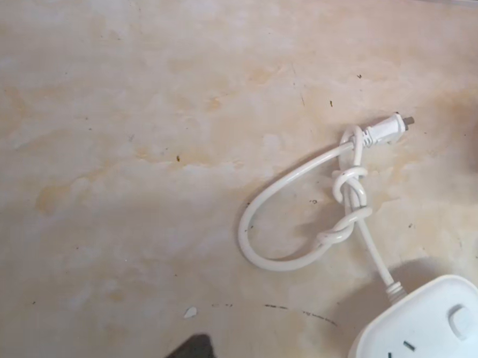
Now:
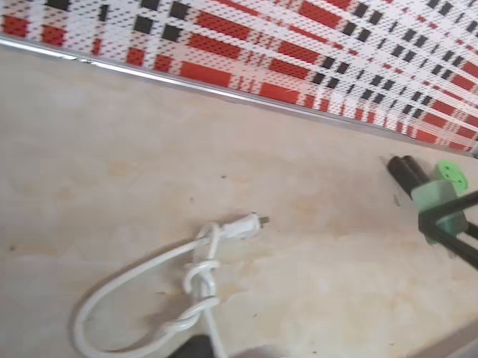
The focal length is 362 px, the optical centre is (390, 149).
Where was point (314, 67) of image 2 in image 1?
out of view
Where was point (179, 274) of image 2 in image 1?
[329, 182]
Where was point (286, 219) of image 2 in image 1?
[432, 119]
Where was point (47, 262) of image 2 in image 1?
[208, 171]
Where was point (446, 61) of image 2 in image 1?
out of view
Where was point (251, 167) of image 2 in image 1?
[387, 63]
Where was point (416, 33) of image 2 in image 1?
out of view
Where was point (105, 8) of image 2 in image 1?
out of view
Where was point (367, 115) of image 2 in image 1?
out of view
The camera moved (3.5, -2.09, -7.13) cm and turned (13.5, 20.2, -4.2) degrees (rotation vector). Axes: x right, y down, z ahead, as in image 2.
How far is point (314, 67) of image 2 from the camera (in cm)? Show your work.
Same point in image 1: out of view, so can't triangulate
Estimated depth ~ 61.1 cm
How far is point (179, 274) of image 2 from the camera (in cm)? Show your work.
Same point in image 1: (329, 182)
Lens distortion: small, but non-square pixels can throw off triangulation
Estimated depth ~ 30.7 cm
